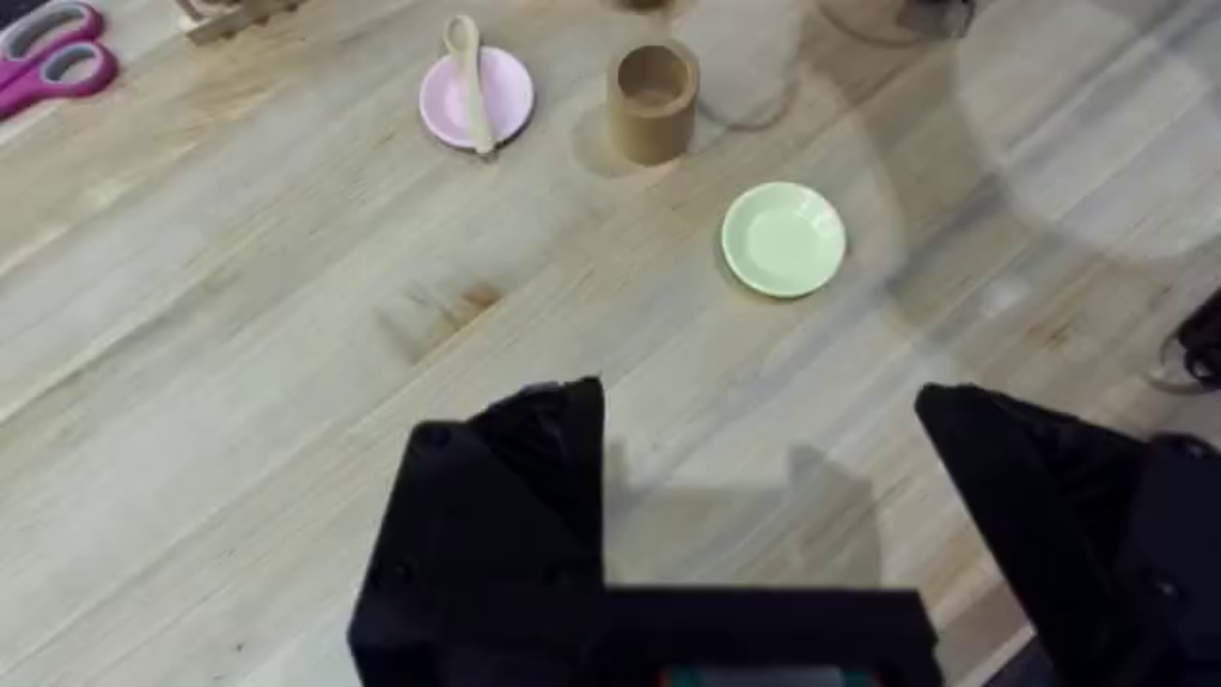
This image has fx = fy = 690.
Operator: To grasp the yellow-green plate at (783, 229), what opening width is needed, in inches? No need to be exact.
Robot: Roughly 3in.
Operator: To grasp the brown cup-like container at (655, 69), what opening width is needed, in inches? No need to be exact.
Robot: Roughly 2in.
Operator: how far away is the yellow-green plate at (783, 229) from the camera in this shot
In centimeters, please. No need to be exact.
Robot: Roughly 46cm.
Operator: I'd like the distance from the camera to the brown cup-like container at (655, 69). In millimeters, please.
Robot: Roughly 449mm.
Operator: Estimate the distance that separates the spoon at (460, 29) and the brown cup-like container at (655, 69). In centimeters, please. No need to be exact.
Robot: Roughly 16cm.
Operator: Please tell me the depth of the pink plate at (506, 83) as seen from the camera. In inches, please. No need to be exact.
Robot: Roughly 19in.
